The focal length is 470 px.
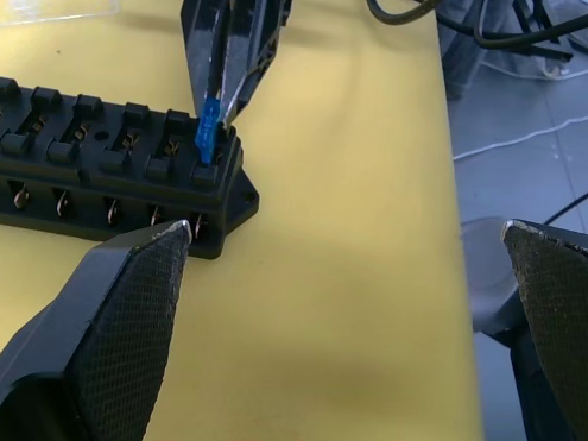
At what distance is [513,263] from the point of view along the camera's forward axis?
0.339 feet

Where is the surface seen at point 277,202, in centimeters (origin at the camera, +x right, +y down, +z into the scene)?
(-0.7, -0.8, 19.6)

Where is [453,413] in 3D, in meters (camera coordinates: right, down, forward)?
(0.053, 0.064, 0.156)

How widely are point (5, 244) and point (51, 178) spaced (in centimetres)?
4.1

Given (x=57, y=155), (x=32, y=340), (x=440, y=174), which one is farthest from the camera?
(x=440, y=174)

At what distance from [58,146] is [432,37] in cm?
23.1

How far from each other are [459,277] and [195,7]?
14.5 cm

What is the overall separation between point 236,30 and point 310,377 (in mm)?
120

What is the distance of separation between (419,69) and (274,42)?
0.406 feet

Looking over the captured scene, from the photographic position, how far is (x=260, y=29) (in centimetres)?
16.1

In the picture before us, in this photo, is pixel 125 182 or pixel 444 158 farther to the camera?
pixel 444 158

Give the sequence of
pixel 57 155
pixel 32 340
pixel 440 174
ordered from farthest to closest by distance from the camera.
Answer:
pixel 440 174 → pixel 57 155 → pixel 32 340

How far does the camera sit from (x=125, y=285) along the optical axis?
0.234 feet

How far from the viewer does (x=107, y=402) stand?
0.066 m

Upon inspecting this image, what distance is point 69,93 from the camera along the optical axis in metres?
0.218

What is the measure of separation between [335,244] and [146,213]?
7.3cm

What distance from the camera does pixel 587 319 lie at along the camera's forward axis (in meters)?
0.075

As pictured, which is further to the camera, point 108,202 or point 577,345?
point 108,202

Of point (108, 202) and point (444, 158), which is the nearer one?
point (108, 202)

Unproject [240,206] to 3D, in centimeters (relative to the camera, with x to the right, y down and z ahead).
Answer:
(-2.0, -0.6, 17.8)

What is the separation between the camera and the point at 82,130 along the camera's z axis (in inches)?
6.36

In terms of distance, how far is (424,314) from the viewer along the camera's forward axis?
0.176 meters

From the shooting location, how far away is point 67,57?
0.230 meters
